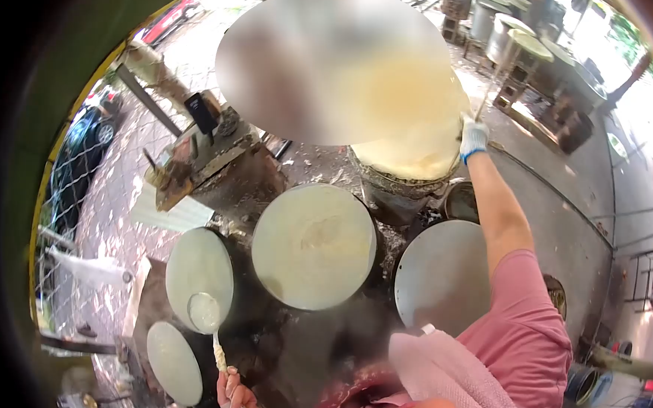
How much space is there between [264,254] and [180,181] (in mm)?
408

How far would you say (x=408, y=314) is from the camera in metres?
0.545

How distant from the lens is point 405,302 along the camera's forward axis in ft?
1.849

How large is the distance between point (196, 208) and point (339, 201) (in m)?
1.076

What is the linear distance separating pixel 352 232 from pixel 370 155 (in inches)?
9.04

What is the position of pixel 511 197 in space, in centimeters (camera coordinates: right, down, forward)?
(32.7, -2.0, 31.2)

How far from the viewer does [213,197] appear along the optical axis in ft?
2.658

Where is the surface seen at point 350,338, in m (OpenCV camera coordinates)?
(0.122, 0.780, 1.171)

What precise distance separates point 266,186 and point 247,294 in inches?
18.86

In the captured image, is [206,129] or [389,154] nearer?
[389,154]

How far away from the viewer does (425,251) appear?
587mm

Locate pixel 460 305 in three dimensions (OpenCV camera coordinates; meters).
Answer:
(0.358, 0.272, 0.498)

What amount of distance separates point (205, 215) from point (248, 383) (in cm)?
128.2

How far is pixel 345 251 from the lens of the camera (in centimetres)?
64.2

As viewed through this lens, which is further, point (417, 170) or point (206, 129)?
point (206, 129)

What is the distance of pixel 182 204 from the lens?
1.184 meters

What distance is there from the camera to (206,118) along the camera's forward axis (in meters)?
0.734

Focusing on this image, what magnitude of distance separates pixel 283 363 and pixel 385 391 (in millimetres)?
1325

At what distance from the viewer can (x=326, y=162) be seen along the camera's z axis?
1635mm

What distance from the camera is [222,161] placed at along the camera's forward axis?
0.736m
